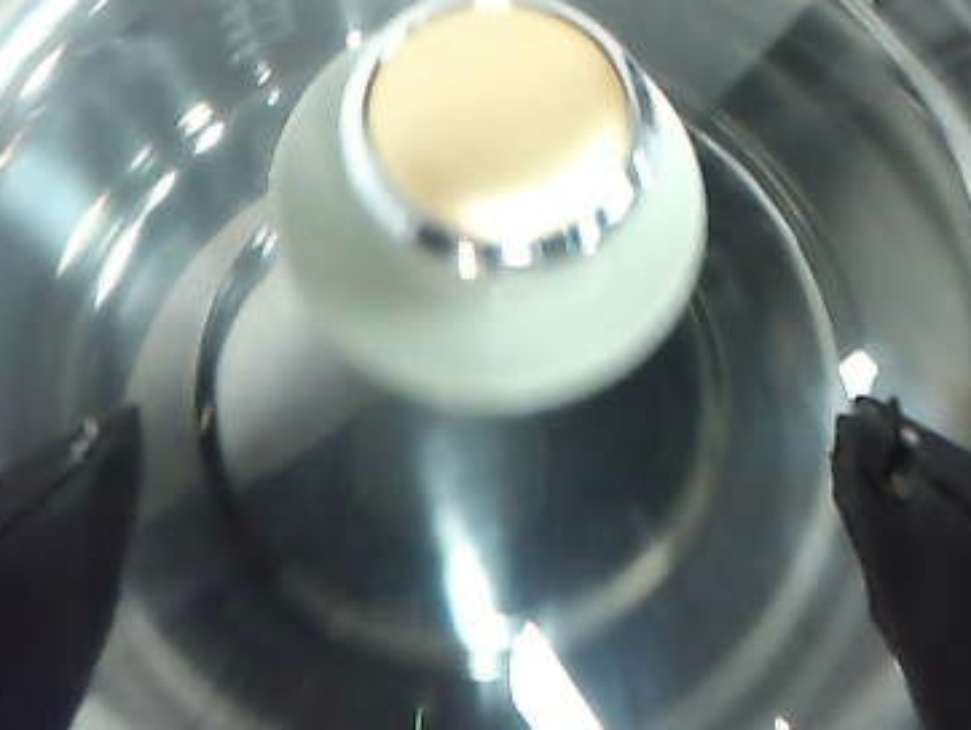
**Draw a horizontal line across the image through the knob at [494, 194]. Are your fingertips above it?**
no

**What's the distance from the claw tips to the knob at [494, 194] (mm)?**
48 millimetres

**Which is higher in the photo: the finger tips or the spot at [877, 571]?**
the finger tips

